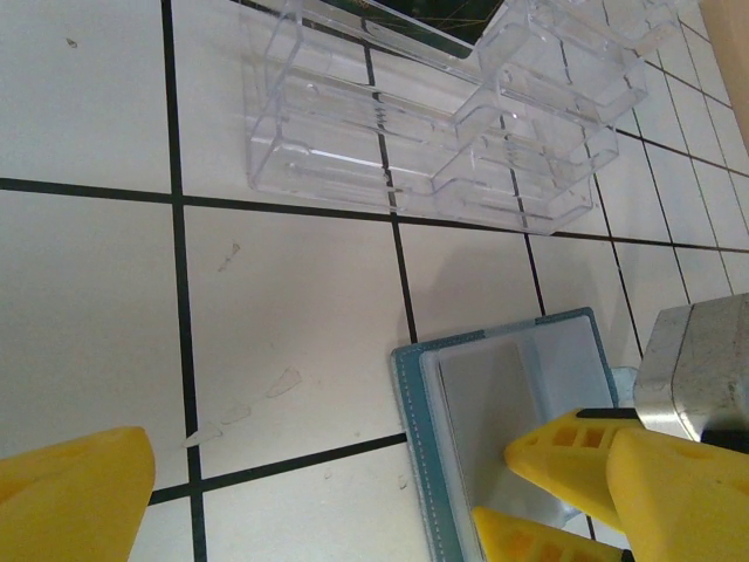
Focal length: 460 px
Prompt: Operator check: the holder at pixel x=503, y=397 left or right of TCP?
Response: Right.

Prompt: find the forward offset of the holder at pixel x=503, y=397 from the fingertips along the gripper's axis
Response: Roughly 106mm.

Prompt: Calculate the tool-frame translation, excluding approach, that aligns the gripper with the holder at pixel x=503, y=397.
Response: Right: 61mm, down: 75mm.

